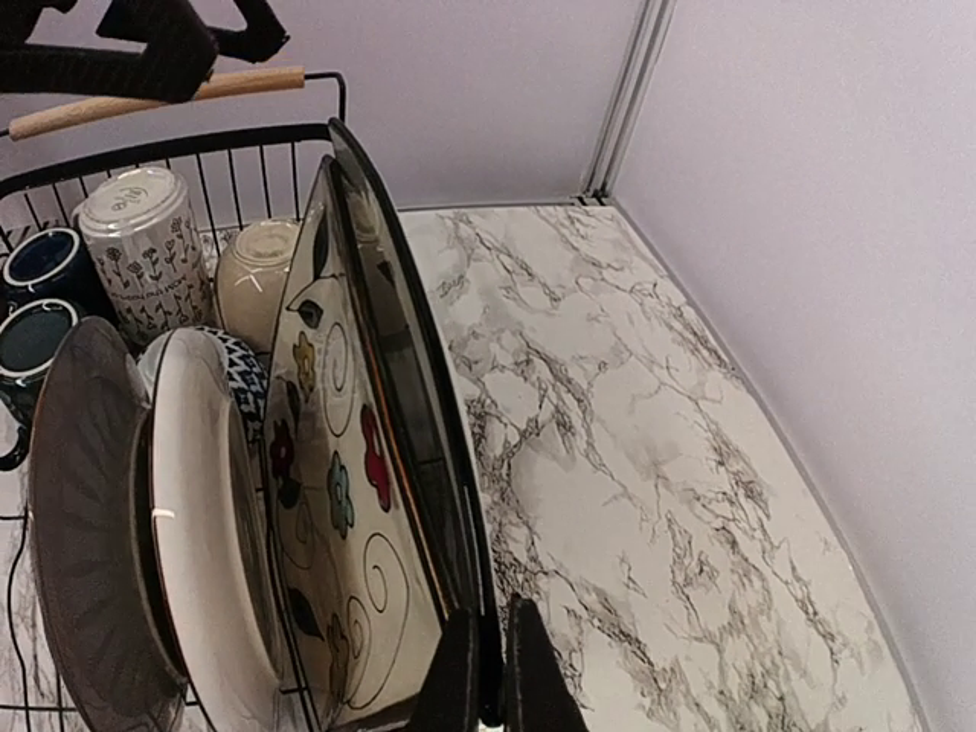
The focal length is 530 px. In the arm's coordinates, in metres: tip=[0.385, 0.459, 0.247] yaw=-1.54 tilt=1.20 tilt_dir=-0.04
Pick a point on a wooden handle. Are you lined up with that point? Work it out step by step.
Wooden handle: at (290, 77)
Where the gripper would land, going straight down: (411, 712)
Error right in the image ≈ -0.134 m
Error up in the image ≈ 0.364 m
Image right, in the arm's axes = (cos(yaw), sin(yaw)) = (cos(-1.54), sin(-1.54)) = (0.031, -1.000)
Image up, in the arm's axes = (-sin(yaw), cos(yaw)) = (1.000, 0.031)
Move = error right · image right + error up · image up = -0.134 · (0.031, -1.000) + 0.364 · (1.000, 0.031) = (0.360, 0.145) m
Target = tip + move = (0.385, 0.459) + (0.360, 0.145) = (0.745, 0.604) m
Length of the move = √(0.360² + 0.145²) = 0.388 m
Lined up (within 0.02 m)? 0.388 ≥ 0.02, so no
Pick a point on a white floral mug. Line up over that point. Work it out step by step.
White floral mug: at (138, 227)
Where the gripper would land, going straight down: (411, 712)
Error right in the image ≈ -0.212 m
Error up in the image ≈ 0.242 m
Image right, in the arm's axes = (cos(yaw), sin(yaw)) = (cos(-1.54), sin(-1.54)) = (0.031, -1.000)
Image up, in the arm's axes = (-sin(yaw), cos(yaw)) = (1.000, 0.031)
Move = error right · image right + error up · image up = -0.212 · (0.031, -1.000) + 0.242 · (1.000, 0.031) = (0.235, 0.220) m
Target = tip + move = (0.385, 0.459) + (0.235, 0.220) = (0.620, 0.679) m
Length of the move = √(0.235² + 0.220²) = 0.322 m
Lined up to begin with (within 0.02 m)? 0.322 ≥ 0.02, so no
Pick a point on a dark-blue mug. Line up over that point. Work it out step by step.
Dark-blue mug: at (49, 266)
Where the gripper would land, going straight down: (411, 712)
Error right in the image ≈ -0.299 m
Error up in the image ≈ 0.232 m
Image right, in the arm's axes = (cos(yaw), sin(yaw)) = (cos(-1.54), sin(-1.54)) = (0.031, -1.000)
Image up, in the arm's axes = (-sin(yaw), cos(yaw)) = (1.000, 0.031)
Move = error right · image right + error up · image up = -0.299 · (0.031, -1.000) + 0.232 · (1.000, 0.031) = (0.223, 0.306) m
Target = tip + move = (0.385, 0.459) + (0.223, 0.306) = (0.608, 0.765) m
Length of the move = √(0.223² + 0.306²) = 0.379 m
Lined up to begin with (within 0.02 m)? 0.379 ≥ 0.02, so no
